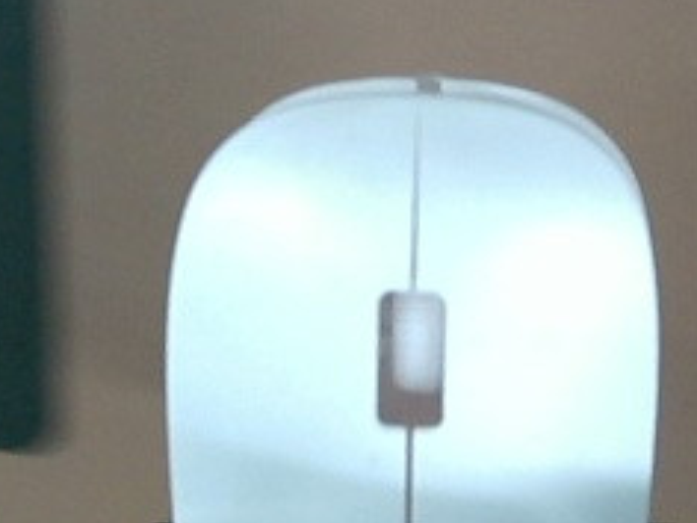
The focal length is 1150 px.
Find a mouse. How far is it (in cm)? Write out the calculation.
Pixel: (411, 285)
Endpoints: (169, 462), (651, 462)
Apparent size = 651 - 169 = 482 px
Real size ≈ 5.6 cm
Depth = focal length · real size / apparent size = 1150 · 5.6 / 482 = 13.4 cm
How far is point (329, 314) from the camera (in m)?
0.127
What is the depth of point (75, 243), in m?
0.301
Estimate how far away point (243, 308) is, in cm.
12.7
